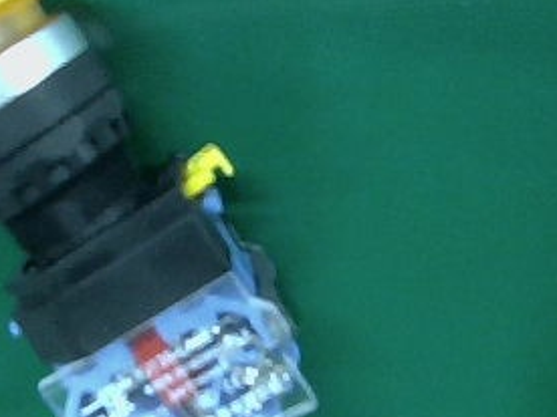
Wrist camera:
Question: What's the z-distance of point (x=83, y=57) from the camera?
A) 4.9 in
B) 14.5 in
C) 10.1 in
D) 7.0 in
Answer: A)

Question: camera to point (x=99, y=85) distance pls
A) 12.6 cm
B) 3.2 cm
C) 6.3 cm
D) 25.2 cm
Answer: A)

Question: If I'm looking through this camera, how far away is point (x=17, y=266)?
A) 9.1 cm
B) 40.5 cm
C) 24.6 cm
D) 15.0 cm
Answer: D)

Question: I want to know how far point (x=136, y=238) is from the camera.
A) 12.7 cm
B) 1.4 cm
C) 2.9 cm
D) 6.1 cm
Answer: A)

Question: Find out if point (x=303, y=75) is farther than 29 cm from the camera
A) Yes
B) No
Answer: B)

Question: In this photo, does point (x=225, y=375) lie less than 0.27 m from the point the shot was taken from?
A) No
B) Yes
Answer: B)

